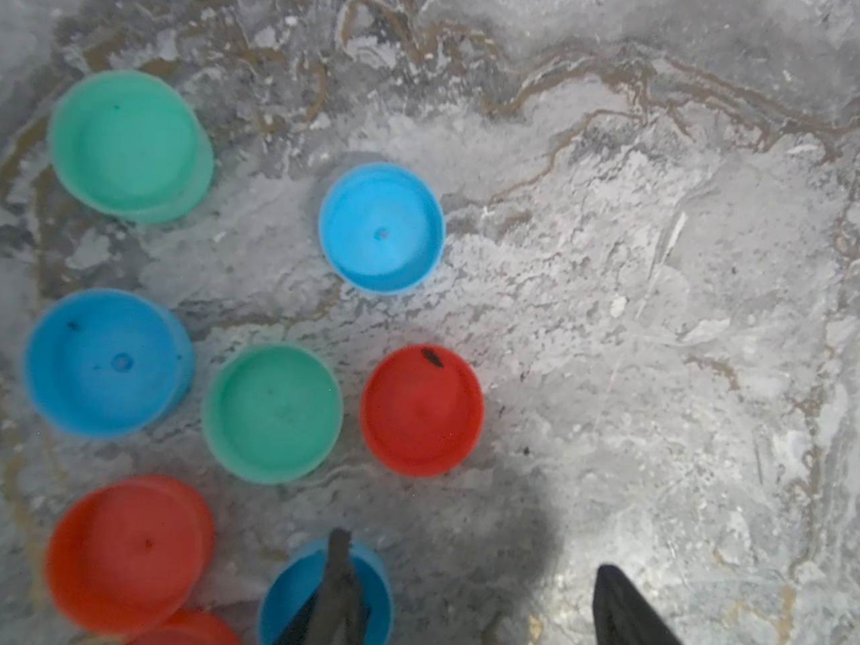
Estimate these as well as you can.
Q: Looking through the camera, how would the blue cap near <382, 231> have to move, left/right, up/down and forward/back, to end up at the red cap near <422, 396>? (Unit: centimeters)
A: Right 0.9 cm; down 3.4 cm; forward 0.0 cm
Q: Does the red cap near <422, 396> measure wider than 4 cm? Answer yes or no.
A: No
